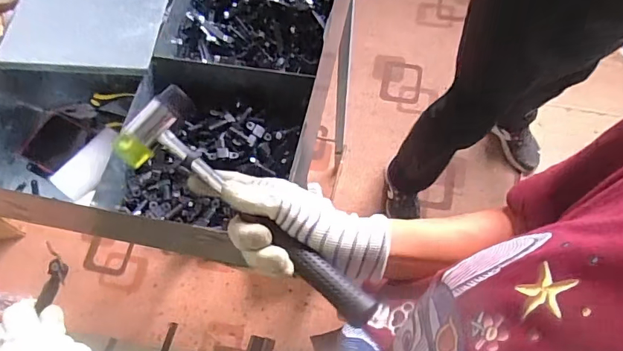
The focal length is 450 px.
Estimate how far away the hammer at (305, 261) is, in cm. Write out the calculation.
Opposite edges: (140, 110), (355, 326)
Actual size parallel to the image plane: about 24.6 cm
Size in the image = sqrt((355 - 140)^2 + (326 - 110)^2) = 305 px
Depth = focal length * actual size / size in the image = 450 * 24.6 / 305 = 36.3 cm
